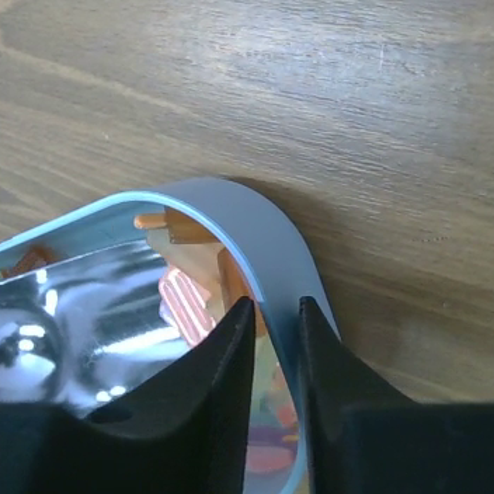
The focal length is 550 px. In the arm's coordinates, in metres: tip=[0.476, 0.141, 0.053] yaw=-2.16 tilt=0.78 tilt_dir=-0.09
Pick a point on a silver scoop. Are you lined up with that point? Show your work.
Silver scoop: pixel (70, 331)
Going straight down, the gripper lands at: (274, 308)
Gap right in the picture ≈ -0.105 m
Gap up in the picture ≈ -0.032 m
Picture right, in the arm's axes = (cos(yaw), sin(yaw)) = (cos(-2.16), sin(-2.16)) = (-0.556, -0.831)
Picture up, in the arm's axes = (-sin(yaw), cos(yaw)) = (0.831, -0.556)
Move = gap right * picture right + gap up * picture up = -0.105 * (-0.556, -0.831) + (-0.032) * (0.831, -0.556) = (0.032, 0.105) m
Goal = tip + move = (0.476, 0.141) + (0.032, 0.105) = (0.508, 0.246) m
Length of the move = sqrt(0.032^2 + 0.105^2) = 0.110 m
Lined up (within 0.02 m)? 0.110 >= 0.02, so no
